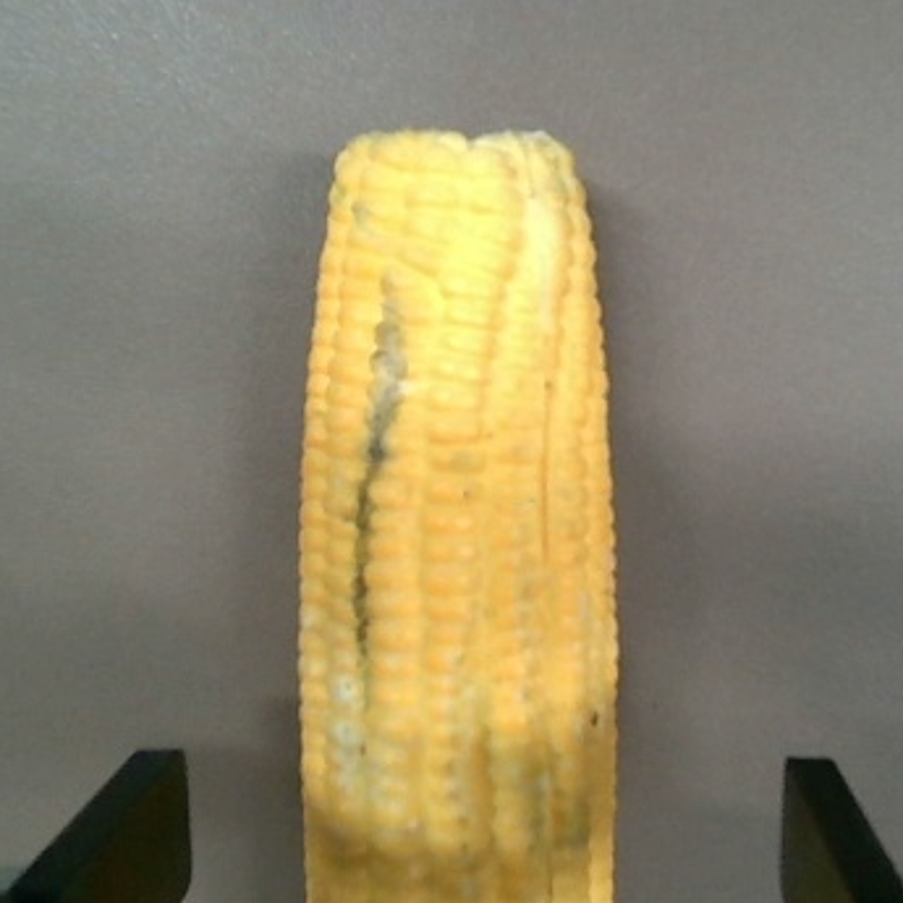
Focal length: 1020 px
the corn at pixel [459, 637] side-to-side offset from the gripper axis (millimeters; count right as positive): -3
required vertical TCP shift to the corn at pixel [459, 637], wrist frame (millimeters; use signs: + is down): -32
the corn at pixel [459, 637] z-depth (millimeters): 139
